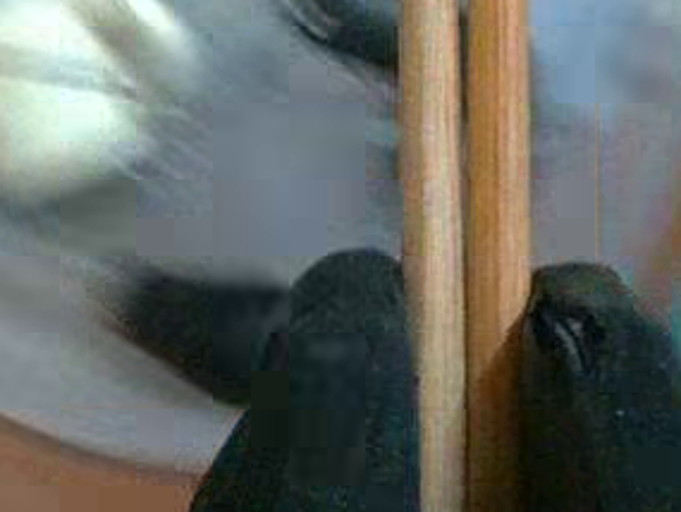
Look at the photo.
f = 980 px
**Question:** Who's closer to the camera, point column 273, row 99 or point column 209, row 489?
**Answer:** Point column 209, row 489

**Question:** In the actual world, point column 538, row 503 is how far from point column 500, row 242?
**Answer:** 0.9 in

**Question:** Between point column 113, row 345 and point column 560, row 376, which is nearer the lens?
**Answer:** Point column 560, row 376

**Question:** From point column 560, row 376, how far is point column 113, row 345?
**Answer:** 12.1 in

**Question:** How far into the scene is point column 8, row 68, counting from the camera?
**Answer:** 15.0 in

